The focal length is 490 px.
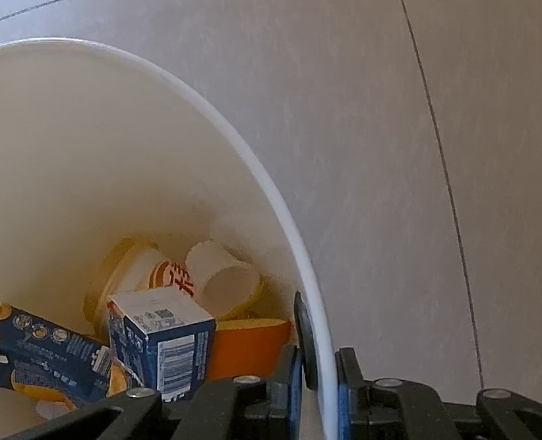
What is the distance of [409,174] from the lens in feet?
1.650

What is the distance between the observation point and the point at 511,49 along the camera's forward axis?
0.560 metres

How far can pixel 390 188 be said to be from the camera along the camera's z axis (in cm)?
50.1

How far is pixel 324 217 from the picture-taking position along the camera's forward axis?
50.1cm

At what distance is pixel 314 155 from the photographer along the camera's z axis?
0.518m

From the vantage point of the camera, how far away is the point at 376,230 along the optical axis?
491mm

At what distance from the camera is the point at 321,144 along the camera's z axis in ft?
1.710
